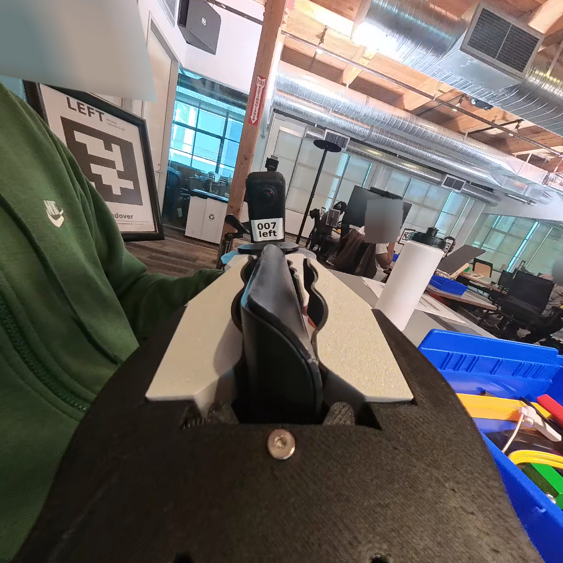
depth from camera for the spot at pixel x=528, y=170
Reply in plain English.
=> The camera is 467.6 cm from the spot at pixel x=528, y=170.
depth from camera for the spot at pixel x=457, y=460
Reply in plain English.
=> The camera is 5.2 cm from the spot at pixel x=457, y=460.
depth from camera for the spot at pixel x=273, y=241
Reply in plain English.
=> The camera is 30.7 cm from the spot at pixel x=273, y=241.
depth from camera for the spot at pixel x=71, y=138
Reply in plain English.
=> The camera is 46.8 cm from the spot at pixel x=71, y=138.
